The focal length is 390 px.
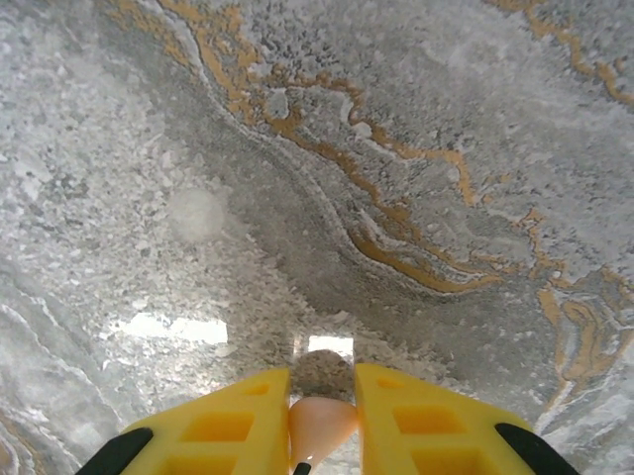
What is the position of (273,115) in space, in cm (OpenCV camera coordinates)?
(-0.9, -2.3, 7.4)

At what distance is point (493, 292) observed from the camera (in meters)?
0.086

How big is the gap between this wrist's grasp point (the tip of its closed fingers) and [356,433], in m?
0.020

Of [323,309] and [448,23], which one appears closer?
[448,23]

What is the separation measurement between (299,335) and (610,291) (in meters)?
0.070

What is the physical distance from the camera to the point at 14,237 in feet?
0.280

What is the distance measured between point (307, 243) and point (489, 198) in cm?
3.9

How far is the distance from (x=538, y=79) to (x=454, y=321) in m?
0.052

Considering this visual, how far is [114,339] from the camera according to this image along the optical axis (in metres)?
0.094

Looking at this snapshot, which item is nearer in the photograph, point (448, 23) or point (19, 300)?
point (448, 23)

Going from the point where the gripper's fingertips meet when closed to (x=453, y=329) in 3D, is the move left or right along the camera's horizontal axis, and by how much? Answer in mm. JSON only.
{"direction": "right", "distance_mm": 30}

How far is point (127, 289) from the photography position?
0.089 metres

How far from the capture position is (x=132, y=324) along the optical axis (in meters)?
0.092

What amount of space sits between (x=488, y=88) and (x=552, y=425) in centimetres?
8.5

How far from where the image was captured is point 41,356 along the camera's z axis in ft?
0.316

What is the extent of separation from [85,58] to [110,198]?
0.027m

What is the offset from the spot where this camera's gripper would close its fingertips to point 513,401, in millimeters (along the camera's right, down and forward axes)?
(48, 5, 2)

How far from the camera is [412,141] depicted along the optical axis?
75mm

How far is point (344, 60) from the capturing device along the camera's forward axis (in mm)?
71

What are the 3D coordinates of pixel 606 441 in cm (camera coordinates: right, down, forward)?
(7.4, 5.3, 9.9)

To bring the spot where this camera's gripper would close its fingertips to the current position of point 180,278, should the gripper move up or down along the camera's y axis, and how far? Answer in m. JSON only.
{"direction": "up", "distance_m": 0.026}

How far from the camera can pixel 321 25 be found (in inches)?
2.70

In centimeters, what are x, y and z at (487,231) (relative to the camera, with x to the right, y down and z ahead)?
(3.5, -0.1, 8.1)
